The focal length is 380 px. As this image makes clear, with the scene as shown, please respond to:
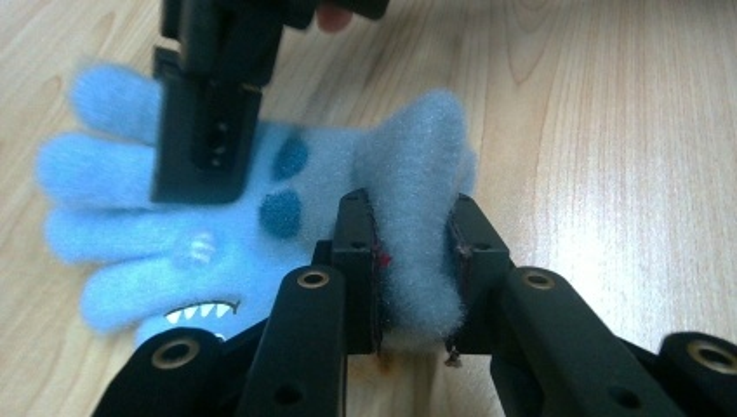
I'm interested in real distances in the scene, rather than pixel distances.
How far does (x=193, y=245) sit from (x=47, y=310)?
0.07 meters

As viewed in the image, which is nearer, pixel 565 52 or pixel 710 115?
pixel 710 115

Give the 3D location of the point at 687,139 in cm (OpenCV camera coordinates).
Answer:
(11.1, -2.4, 13.0)

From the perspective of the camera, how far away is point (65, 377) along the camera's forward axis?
0.391 ft

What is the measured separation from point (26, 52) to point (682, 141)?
312 mm

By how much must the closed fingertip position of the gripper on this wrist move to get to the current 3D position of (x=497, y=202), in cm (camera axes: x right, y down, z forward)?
(3.4, -1.0, 1.5)

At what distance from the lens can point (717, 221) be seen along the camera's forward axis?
0.380 feet

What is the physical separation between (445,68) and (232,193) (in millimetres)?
106

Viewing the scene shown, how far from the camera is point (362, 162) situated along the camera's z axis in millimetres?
98

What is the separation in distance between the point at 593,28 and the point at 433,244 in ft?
0.47

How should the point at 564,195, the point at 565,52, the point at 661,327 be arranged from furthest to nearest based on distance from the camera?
the point at 565,52 > the point at 564,195 > the point at 661,327

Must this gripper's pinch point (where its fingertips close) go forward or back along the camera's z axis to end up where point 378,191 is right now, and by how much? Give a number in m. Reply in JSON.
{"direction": "back", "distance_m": 0.026}

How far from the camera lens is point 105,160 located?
104mm

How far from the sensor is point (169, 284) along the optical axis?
0.11 m

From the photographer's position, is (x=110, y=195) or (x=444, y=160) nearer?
(x=444, y=160)

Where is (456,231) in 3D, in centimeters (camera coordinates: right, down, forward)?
(1.8, 0.5, 7.9)

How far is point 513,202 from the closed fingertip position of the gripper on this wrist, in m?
0.04

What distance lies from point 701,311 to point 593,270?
2.8cm

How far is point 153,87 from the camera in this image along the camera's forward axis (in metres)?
0.10

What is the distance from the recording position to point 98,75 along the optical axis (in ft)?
0.33

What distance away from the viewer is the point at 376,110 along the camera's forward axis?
154 mm

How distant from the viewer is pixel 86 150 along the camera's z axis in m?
0.10

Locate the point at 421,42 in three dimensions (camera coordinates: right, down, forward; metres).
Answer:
(0.024, -0.075, 0.169)

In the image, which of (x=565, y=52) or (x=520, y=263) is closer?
(x=520, y=263)

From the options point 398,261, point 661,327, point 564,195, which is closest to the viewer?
point 398,261

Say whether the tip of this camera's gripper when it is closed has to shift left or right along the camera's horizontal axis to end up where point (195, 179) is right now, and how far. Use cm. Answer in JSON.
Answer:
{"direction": "left", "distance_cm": 5.8}

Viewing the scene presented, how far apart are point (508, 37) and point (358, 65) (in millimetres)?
66
